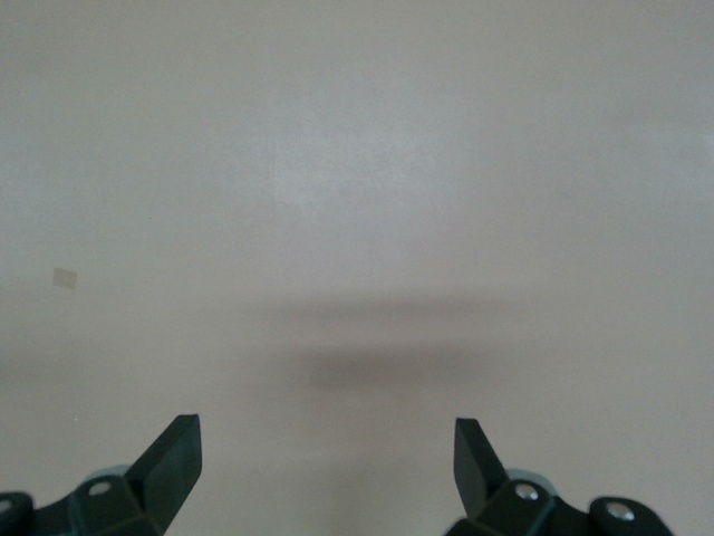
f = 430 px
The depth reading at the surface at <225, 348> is 22 in.
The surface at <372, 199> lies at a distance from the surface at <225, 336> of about 10 in.
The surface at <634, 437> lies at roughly 23 in from the camera.
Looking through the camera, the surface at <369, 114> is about 21 in away.
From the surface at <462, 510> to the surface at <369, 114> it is 21 in.
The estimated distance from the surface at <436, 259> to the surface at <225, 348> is 12 in.
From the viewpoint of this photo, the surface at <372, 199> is 22 in away.
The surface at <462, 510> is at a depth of 23 in.
